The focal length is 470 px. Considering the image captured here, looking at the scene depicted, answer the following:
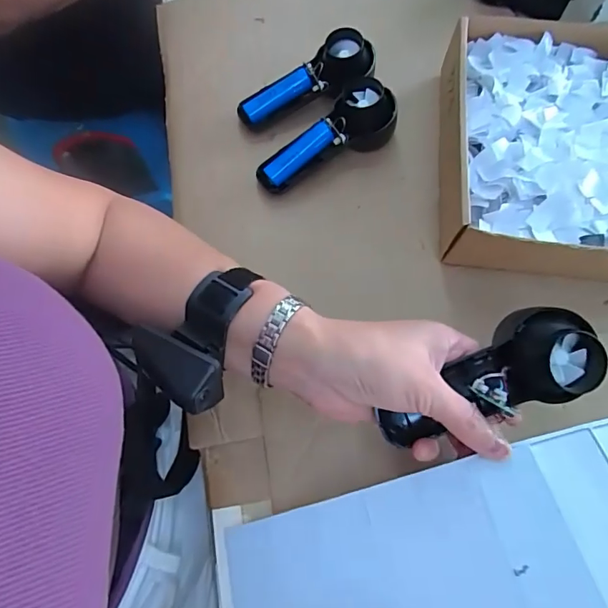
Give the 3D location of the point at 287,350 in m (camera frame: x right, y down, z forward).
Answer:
(-0.010, 0.026, 0.297)

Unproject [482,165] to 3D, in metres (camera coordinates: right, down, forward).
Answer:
(0.151, -0.120, 0.386)

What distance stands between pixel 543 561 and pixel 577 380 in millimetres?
106

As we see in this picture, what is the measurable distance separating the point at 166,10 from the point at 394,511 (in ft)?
1.907

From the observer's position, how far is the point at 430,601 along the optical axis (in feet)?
0.983

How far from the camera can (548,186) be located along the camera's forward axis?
0.357 metres

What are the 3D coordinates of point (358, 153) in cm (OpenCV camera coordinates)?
(5.4, -15.4, 45.2)

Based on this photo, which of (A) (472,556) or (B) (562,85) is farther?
(B) (562,85)

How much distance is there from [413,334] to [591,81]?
0.312 metres

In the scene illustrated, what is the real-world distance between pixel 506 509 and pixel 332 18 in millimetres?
519

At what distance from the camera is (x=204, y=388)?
0.291 m

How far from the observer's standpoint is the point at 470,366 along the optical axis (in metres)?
0.317

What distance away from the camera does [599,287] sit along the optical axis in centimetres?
41.5

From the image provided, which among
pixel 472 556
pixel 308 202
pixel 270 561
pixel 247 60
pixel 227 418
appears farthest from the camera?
pixel 247 60

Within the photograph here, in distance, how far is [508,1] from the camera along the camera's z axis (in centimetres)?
51.8

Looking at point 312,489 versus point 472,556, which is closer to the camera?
point 472,556

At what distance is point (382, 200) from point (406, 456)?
0.751 ft

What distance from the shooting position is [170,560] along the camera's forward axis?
387mm

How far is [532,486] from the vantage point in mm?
295

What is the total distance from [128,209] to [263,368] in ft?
0.523

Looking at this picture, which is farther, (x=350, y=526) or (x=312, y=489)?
(x=312, y=489)

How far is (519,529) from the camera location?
292 mm

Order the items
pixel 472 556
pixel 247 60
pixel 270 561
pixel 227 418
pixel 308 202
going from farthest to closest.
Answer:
pixel 247 60 → pixel 308 202 → pixel 227 418 → pixel 270 561 → pixel 472 556
